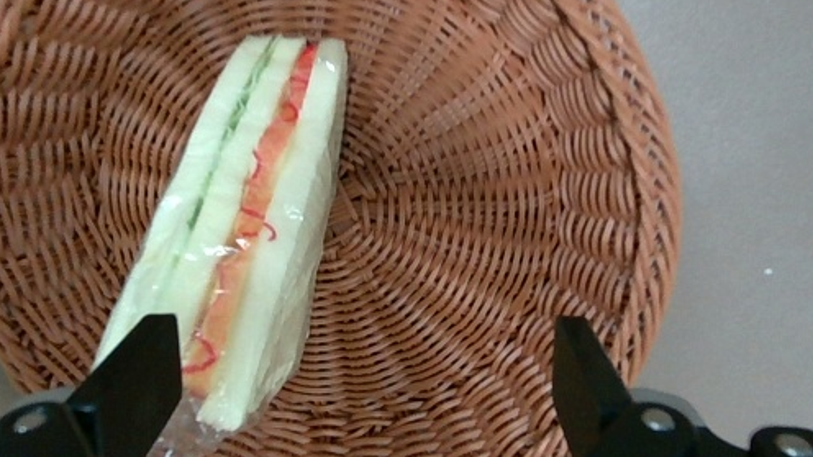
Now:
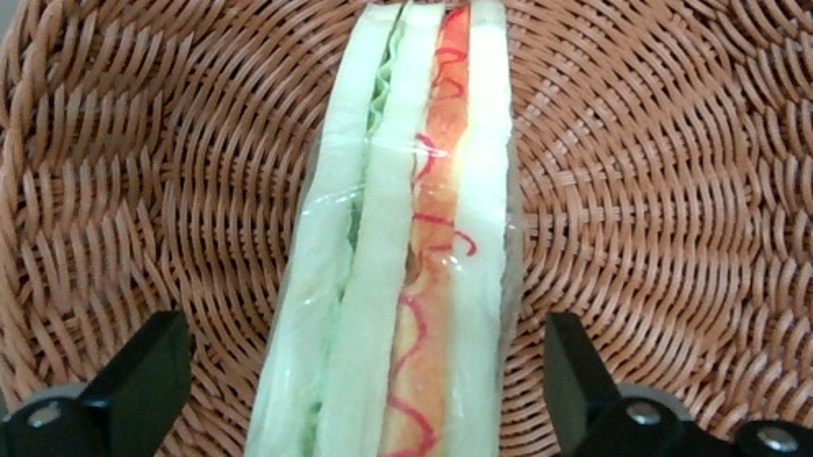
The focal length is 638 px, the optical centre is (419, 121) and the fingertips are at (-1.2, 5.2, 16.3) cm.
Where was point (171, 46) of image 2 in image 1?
[103, 57]
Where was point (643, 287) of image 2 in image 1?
[458, 264]
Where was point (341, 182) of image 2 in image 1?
[191, 182]
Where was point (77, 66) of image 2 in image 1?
[25, 75]
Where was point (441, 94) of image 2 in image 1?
[279, 117]
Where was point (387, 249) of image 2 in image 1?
[214, 232]
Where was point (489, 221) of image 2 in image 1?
[290, 217]
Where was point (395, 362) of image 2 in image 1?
[200, 308]
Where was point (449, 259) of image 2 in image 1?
[253, 243]
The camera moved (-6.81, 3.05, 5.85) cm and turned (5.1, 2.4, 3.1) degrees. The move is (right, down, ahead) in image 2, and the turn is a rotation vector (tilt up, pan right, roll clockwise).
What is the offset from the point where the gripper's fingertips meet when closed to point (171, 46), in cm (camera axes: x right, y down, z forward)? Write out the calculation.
In image 1: (103, 57)
Lens distortion: small
Corrected for the turn = (103, 57) rotated by (-5.1, -2.4, -3.1) degrees = (69, 131)
Shift in x = 69 − 171 = -102 px
Pixels from centre = 69 − 419 = -350 px
Depth = (focal length × move right − pixels from centre × move ahead) ÷ shift = (638 × (-6.81) − (-350) × 5.85) ÷ (-102) = (-4344.78 − (-2047.5)) ÷ (-102) = -2297.28 ÷ (-102) = 22.5 cm
Right of the camera = (x − centre x) × depth ÷ focal length = (171 − 419) × 22.5 ÷ 638 = -8.7 cm
Down from the camera = (y − centre y) × depth ÷ focal length = (46 − 121) × 22.5 ÷ 638 = -2.6 cm
From the fingertips = (right, down, depth) − fingertips = (-8.7, -2.6, 22.5) − (-1.2, 5.2, 16.3) = (-7.5, -7.8, 6.2) cm
Between the fingers? no
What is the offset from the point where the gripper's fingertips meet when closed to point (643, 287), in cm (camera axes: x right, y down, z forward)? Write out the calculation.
In image 1: (458, 264)
Lens distortion: small
Corrected for the turn = (458, 264) rotated by (-5.1, -2.4, -3.1) degrees = (441, 323)
Shift in x = 441 − 643 = -202 px
Pixels from centre = 441 − 419 = 22 px
Depth = (focal length × move right − pixels from centre × move ahead) ÷ shift = (638 × (-6.81) − 22 × 5.85) ÷ (-202) = (-4344.78 − 128.7) ÷ (-202) = -4473.48 ÷ (-202) = 22.1 cm
Right of the camera = (x − centre x) × depth ÷ focal length = (643 − 419) × 22.1 ÷ 638 = 7.8 cm
Down from the camera = (y − centre y) × depth ÷ focal length = (287 − 121) × 22.1 ÷ 638 = 5.8 cm
From the fingertips = (right, down, depth) − fingertips = (7.8, 5.8, 22.1) − (-1.2, 5.2, 16.3) = (9.0, 0.6, 5.8) cm
Between the fingers? no
